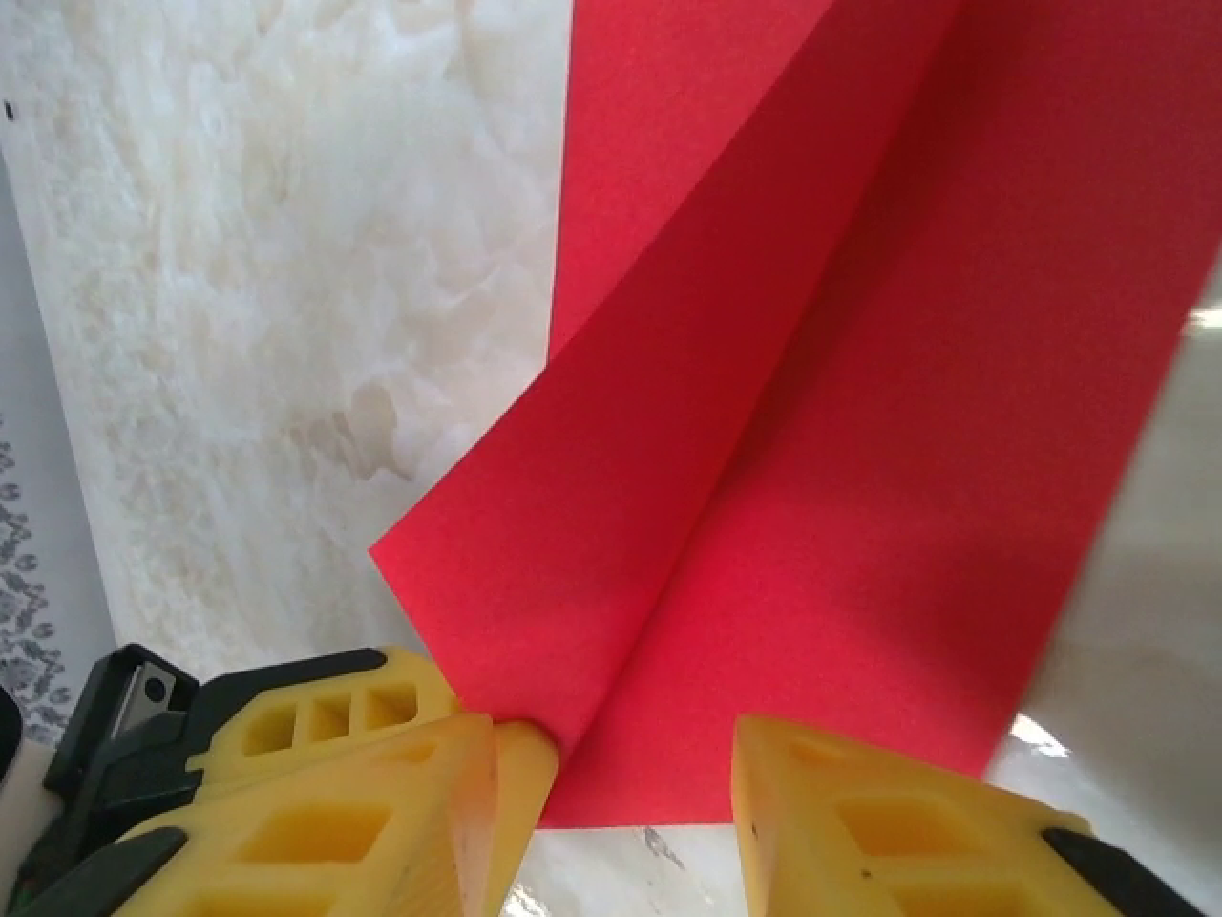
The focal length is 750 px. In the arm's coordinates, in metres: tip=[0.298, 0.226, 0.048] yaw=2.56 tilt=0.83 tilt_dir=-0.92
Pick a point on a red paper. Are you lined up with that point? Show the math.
Red paper: pixel (867, 581)
Going straight down, the gripper lands at: (783, 657)
Error right in the image: about 0.013 m
Error up in the image: about 0.015 m
Image right, in the arm's axes = (cos(yaw), sin(yaw)) = (cos(2.56), sin(2.56)) = (-0.836, 0.549)
Image up, in the arm's axes = (-sin(yaw), cos(yaw)) = (-0.549, -0.836)
Move = error right * image right + error up * image up = 0.013 * (-0.836, 0.549) + 0.015 * (-0.549, -0.836) = (-0.019, -0.005) m
Goal = tip + move = (0.298, 0.226) + (-0.019, -0.005) = (0.279, 0.221) m
Length of the move = sqrt((-0.019)^2 + (-0.005)^2) = 0.01965 m
Lined up (within 0.02 m)? 0.01965 < 0.02, so yes
